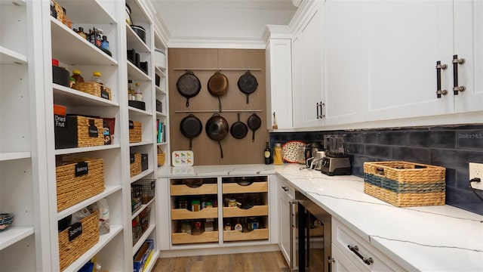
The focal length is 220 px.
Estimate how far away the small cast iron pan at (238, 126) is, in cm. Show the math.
Endpoints: (238, 112), (238, 139)
Real size ≈ 33.5 cm
Apparent size = 139 - 112 = 27 px
Distance = focal length * real size / apparent size = 220 * 33.5 / 27 = 273.0 cm
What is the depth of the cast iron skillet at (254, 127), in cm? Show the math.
Endpoints: (261, 119), (251, 140)
Real size ≈ 30.0 cm
Apparent size = sqrt((261 - 251)^2 + (140 - 119)^2) = 23 px
Distance = focal length * real size / apparent size = 220 * 30.0 / 23 = 287.0 cm
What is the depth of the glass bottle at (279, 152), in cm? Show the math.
Endpoints: (278, 143), (278, 165)
Real size ≈ 27.1 cm
Apparent size = 165 - 143 = 22 px
Distance = focal length * real size / apparent size = 220 * 27.1 / 22 = 271.0 cm
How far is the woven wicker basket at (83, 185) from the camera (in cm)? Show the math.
Endpoints: (65, 163), (65, 209)
Real size ≈ 22.1 cm
Apparent size = 209 - 163 = 46 px
Distance = focal length * real size / apparent size = 220 * 22.1 / 46 = 105.7 cm
